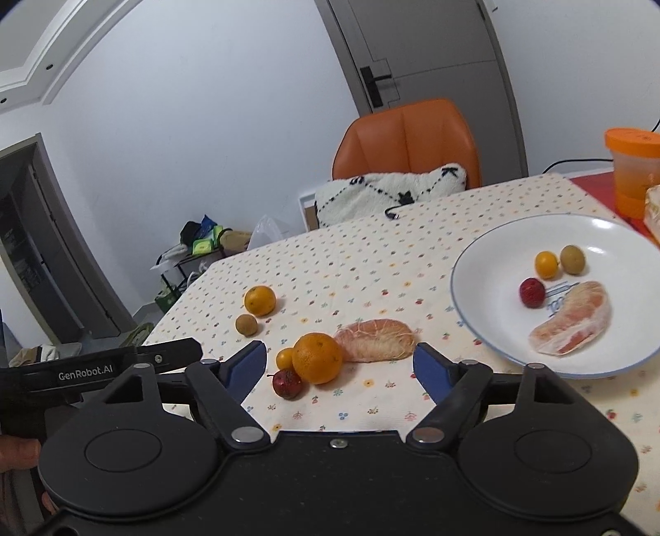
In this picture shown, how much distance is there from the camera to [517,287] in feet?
0.769

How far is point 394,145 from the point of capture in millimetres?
859

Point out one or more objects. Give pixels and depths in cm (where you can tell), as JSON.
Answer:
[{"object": "red fruit", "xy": [532, 292], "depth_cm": 20.5}, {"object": "white plate", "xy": [487, 252], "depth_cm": 25.7}, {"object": "orange-lidded jar", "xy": [633, 169]}, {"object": "pomelo segment", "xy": [571, 326], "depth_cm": 16.0}]

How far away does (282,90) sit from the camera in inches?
55.48

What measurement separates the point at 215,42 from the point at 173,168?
0.834 m

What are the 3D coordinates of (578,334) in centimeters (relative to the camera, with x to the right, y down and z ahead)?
(15.6, 4.0, 15.4)

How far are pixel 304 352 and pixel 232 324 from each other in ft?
0.563

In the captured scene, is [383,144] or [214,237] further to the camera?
[214,237]

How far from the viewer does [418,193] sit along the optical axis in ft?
2.522

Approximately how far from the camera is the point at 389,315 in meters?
0.279

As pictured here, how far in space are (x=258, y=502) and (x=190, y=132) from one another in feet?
6.433

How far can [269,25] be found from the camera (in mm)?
1210

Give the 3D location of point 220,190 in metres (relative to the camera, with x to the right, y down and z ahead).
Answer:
(-0.718, -0.497, 1.734)

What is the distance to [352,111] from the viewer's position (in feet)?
4.710

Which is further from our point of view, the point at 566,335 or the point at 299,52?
the point at 299,52

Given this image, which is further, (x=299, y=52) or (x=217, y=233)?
(x=217, y=233)

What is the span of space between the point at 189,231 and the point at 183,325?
1560 millimetres

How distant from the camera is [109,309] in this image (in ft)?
7.111
